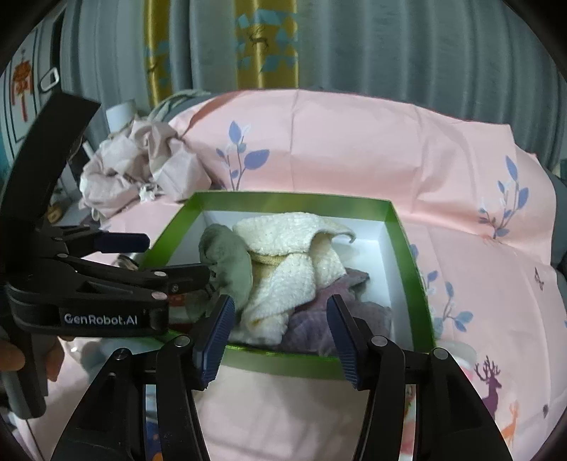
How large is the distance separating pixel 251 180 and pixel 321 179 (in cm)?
14.6

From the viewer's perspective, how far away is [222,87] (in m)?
0.698

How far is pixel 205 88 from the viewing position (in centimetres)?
67.5

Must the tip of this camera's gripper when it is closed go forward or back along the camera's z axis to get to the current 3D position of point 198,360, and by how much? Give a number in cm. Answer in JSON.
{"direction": "back", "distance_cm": 6.2}

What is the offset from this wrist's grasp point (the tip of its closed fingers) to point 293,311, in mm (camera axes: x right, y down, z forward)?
(7, 9, 13)

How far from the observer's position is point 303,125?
361mm

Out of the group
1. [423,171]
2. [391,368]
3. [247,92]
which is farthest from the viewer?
[247,92]

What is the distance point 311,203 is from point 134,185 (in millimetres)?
378

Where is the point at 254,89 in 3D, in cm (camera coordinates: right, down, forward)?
(-6.0, -35.3, 41.0)

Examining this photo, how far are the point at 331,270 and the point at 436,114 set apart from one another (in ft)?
1.383

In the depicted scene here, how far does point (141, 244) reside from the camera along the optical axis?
0.178 m

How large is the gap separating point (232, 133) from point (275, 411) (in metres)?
0.453

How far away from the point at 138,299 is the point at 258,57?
84.6 centimetres

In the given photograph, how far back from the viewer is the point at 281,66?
619 millimetres

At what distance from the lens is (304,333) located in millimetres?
134

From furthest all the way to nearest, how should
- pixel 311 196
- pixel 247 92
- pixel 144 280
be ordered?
pixel 247 92
pixel 311 196
pixel 144 280

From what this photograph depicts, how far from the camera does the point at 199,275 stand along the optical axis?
14.0 centimetres

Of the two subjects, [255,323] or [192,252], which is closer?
[255,323]

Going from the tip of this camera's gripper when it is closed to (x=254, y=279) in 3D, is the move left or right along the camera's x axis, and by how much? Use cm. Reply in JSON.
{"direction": "left", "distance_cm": 2.3}

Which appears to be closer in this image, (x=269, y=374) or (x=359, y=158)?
(x=269, y=374)

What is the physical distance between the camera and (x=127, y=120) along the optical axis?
0.695 metres

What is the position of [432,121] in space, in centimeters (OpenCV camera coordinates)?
(29.8, -23.9, 30.4)

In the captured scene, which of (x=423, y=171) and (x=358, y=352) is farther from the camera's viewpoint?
(x=423, y=171)

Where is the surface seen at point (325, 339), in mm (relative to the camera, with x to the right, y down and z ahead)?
(28, 63, 131)

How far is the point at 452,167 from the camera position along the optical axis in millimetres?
303

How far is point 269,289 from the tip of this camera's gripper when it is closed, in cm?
3.0

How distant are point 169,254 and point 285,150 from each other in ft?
0.899
